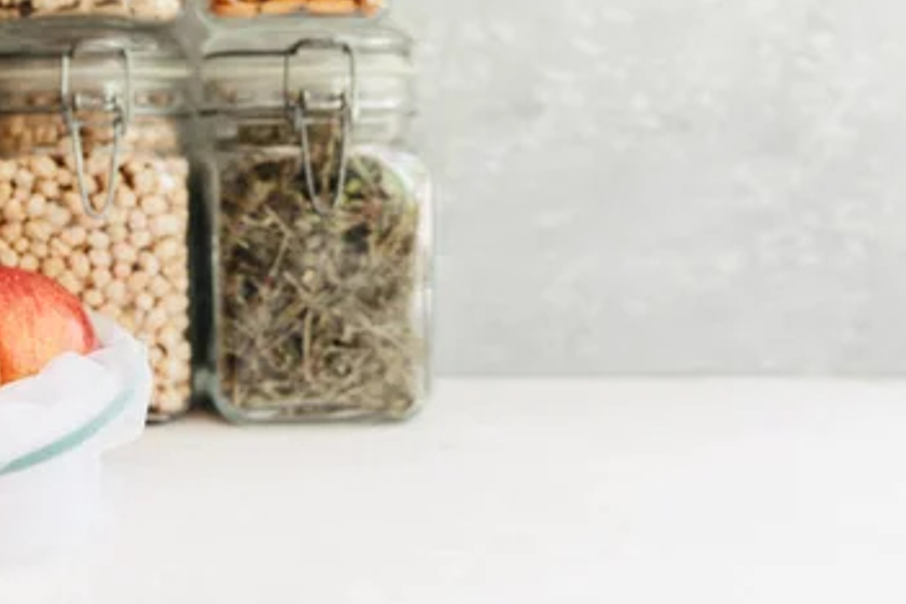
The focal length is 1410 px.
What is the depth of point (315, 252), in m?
0.944
